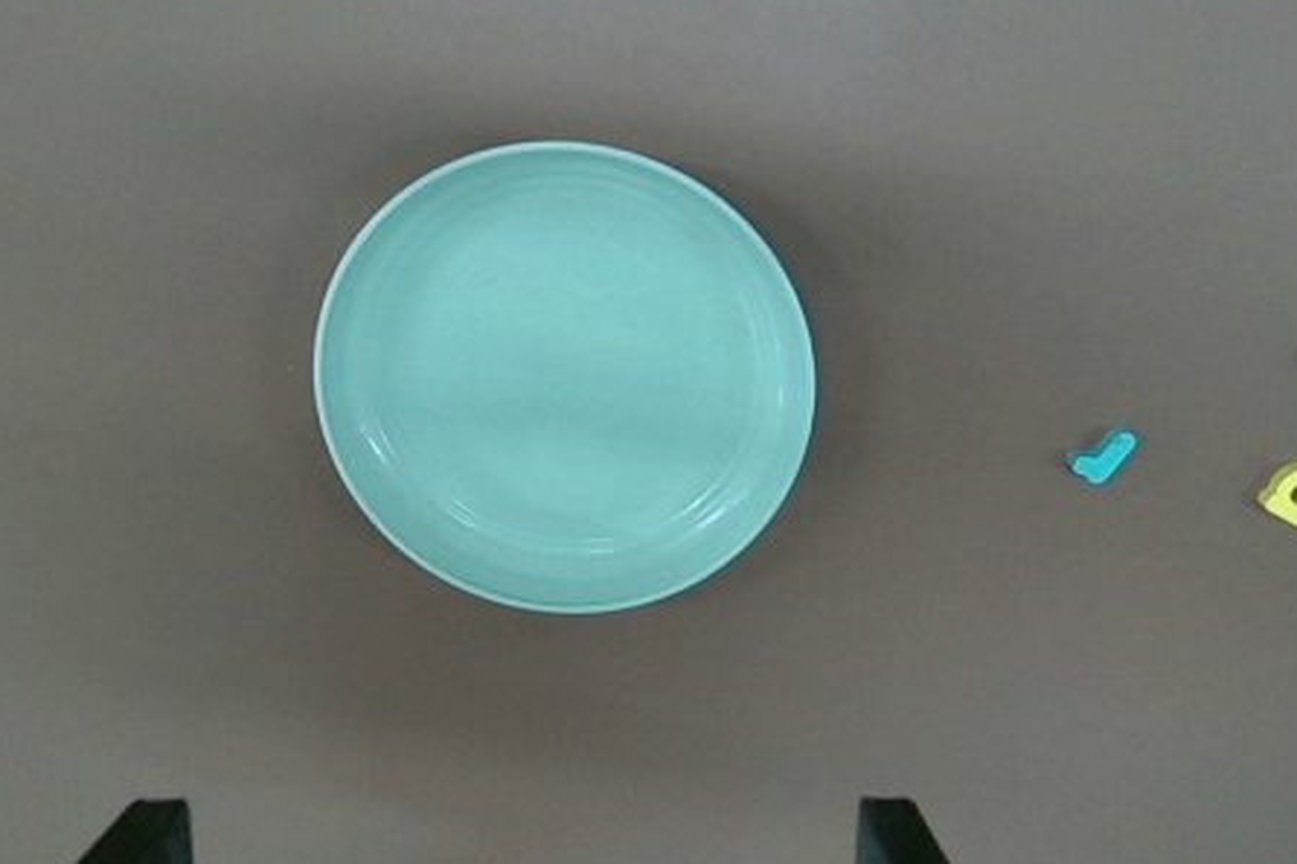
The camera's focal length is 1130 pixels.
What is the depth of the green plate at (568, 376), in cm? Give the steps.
Physical size ≈ 19.5 cm
Edges: (315, 378), (812, 378)
Size in the image = 812 - 315 = 497 px
Distance = focal length × physical size / size in the image = 1130 × 19.5 / 497 = 44.3 cm
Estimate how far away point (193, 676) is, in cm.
52.6
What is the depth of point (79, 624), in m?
0.52
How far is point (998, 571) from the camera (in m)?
0.48
